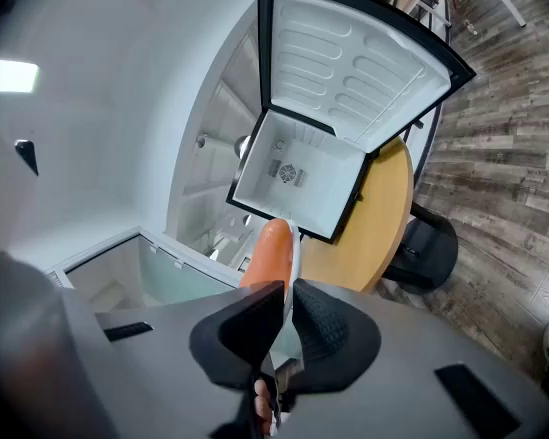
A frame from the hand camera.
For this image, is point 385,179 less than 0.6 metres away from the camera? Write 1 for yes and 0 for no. 1
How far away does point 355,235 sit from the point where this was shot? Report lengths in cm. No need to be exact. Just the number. 49
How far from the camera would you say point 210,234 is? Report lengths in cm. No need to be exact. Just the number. 419
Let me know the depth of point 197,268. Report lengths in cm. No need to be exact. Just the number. 141
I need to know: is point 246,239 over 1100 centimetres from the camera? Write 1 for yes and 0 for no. 0
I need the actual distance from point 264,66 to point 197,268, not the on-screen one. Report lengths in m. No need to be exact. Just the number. 1.60
